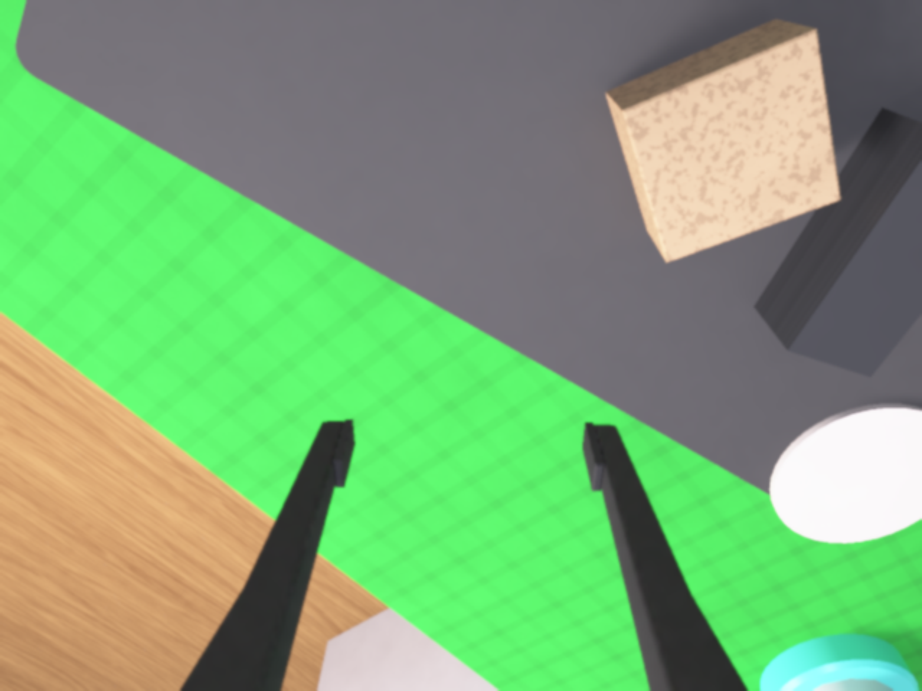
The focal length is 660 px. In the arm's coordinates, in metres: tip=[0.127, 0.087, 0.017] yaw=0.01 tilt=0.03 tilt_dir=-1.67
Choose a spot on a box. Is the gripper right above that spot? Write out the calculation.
Box: pixel (729, 138)
Where the gripper would land: (471, 268)
Gap right in the image ≈ 0.087 m
Gap up in the image ≈ 0.064 m
Image right, in the arm's axes = (cos(yaw), sin(yaw)) = (cos(0.01), sin(0.01)) = (1.000, 0.010)
Image up, in the arm's axes = (-sin(yaw), cos(yaw)) = (-0.010, 1.000)
Move = gap right · image right + gap up · image up = 0.087 · (1.000, 0.010) + 0.064 · (-0.010, 1.000) = (0.086, 0.065) m
New position = tip + move = (0.127, 0.087) + (0.086, 0.065) = (0.213, 0.152) m
Distance to move = √(0.086² + 0.065²) = 0.108 m
Lined up (within 0.02 m)? 0.108 ≥ 0.02, so no
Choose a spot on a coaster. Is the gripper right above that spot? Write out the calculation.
Coaster: pixel (853, 475)
Where the gripper would land: (471, 268)
Gap right in the image ≈ 0.198 m
Gap up in the image ≈ -0.114 m
Image right, in the arm's axes = (cos(yaw), sin(yaw)) = (cos(0.01), sin(0.01)) = (1.000, 0.010)
Image up, in the arm's axes = (-sin(yaw), cos(yaw)) = (-0.010, 1.000)
Move = gap right · image right + gap up · image up = 0.198 · (1.000, 0.010) + (-0.114) · (-0.010, 1.000) = (0.199, -0.112) m
New position = tip + move = (0.127, 0.087) + (0.199, -0.112) = (0.326, -0.025) m
Distance to move = √(0.199² + (-0.112)²) = 0.228 m
Lined up (within 0.02 m)? 0.228 ≥ 0.02, so no
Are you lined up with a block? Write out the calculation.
Block: pixel (857, 258)
Where the gripper would land: (471, 268)
Gap right in the image ≈ 0.142 m
Gap up in the image ≈ 0.022 m
Image right, in the arm's axes = (cos(yaw), sin(yaw)) = (cos(0.01), sin(0.01)) = (1.000, 0.010)
Image up, in the arm's axes = (-sin(yaw), cos(yaw)) = (-0.010, 1.000)
Move = gap right · image right + gap up · image up = 0.142 · (1.000, 0.010) + 0.022 · (-0.010, 1.000) = (0.142, 0.023) m
New position = tip + move = (0.127, 0.087) + (0.142, 0.023) = (0.269, 0.110) m
Distance to move = √(0.142² + 0.023²) = 0.144 m
Lined up (within 0.02 m)? 0.144 ≥ 0.02, so no
